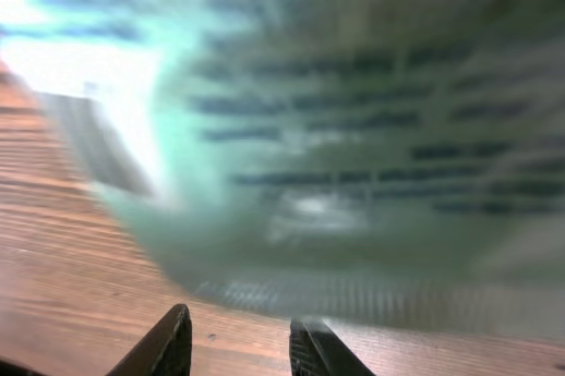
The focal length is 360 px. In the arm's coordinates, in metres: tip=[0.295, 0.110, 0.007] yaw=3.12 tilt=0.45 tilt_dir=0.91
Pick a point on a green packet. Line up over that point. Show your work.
Green packet: pixel (331, 147)
Going straight down, the gripper lands at: (253, 277)
Offset right in the picture ≈ 0.014 m
Offset up in the picture ≈ 0.051 m
Picture right, in the arm's axes = (cos(yaw), sin(yaw)) = (cos(3.12), sin(3.12)) = (-1.000, 0.022)
Picture up, in the arm's axes = (-sin(yaw), cos(yaw)) = (-0.022, -1.000)
Move = offset right * picture right + offset up * picture up = 0.014 * (-1.000, 0.022) + 0.051 * (-0.022, -1.000) = (-0.015, -0.051) m
Target = tip + move = (0.295, 0.110) + (-0.015, -0.051) = (0.280, 0.059) m
Length of the move = sqrt((-0.015)^2 + (-0.051)^2) = 0.053 m
Already lined up (within 0.02 m)? 0.053 >= 0.02, so no
